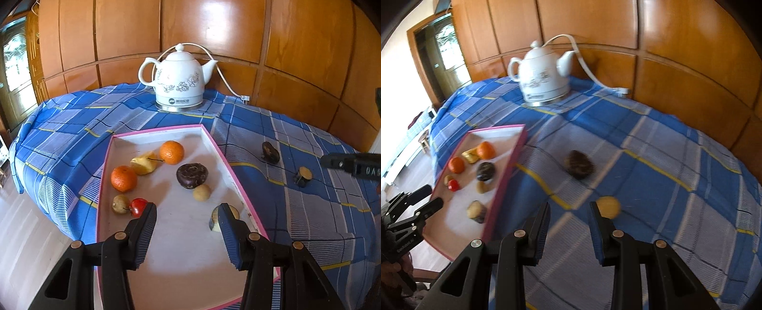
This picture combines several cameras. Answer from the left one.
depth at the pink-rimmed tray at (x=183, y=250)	15.5 centimeters
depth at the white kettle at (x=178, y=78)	37.3 centimeters
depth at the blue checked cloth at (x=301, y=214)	19.5 centimeters
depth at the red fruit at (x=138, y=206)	17.2 centimeters
